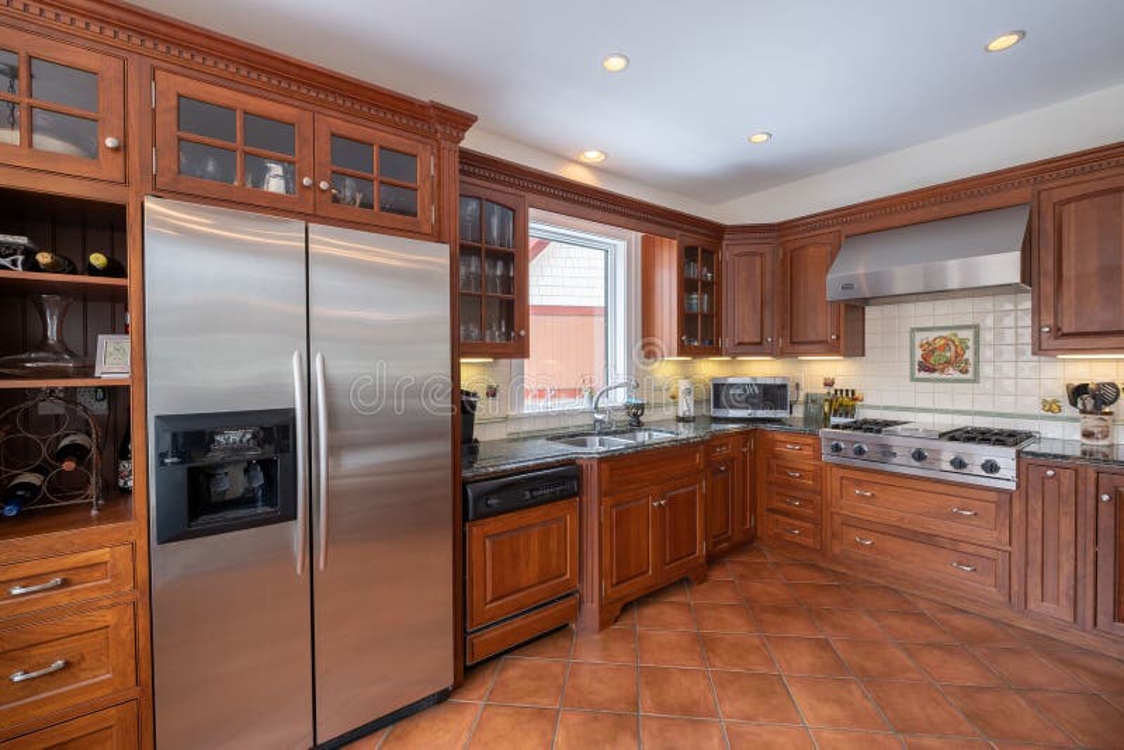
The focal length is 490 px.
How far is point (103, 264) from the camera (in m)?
1.560
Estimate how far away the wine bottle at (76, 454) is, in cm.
166.5
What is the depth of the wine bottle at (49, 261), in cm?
145.6
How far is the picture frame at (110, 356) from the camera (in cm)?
153.6
